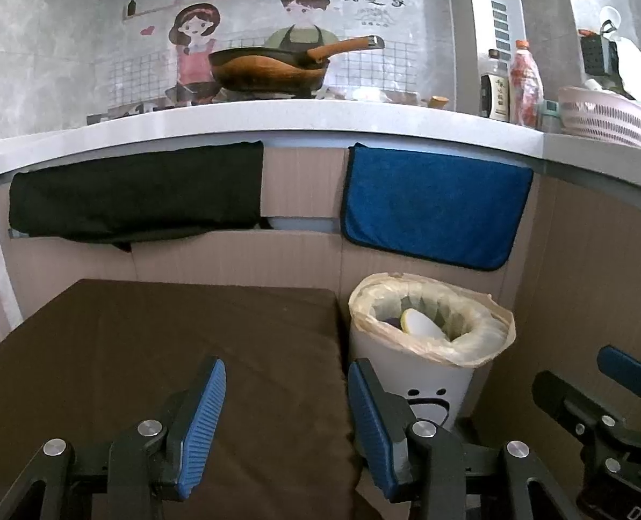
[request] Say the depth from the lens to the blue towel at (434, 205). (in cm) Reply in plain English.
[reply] Looking through the camera, the blue towel at (434, 205) is about 57.9 centimetres away.
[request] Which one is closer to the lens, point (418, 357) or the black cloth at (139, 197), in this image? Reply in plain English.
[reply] In the comparison between point (418, 357) and the black cloth at (139, 197), the closer to the camera is point (418, 357).
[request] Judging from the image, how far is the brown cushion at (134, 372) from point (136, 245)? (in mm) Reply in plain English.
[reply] The direct distance between the brown cushion at (134, 372) and point (136, 245) works out to 338 millimetres.
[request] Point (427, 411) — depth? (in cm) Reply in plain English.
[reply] Point (427, 411) is at a depth of 45.2 centimetres.
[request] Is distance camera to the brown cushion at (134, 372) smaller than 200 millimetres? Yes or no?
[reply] no
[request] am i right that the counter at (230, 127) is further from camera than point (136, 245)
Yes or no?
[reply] no
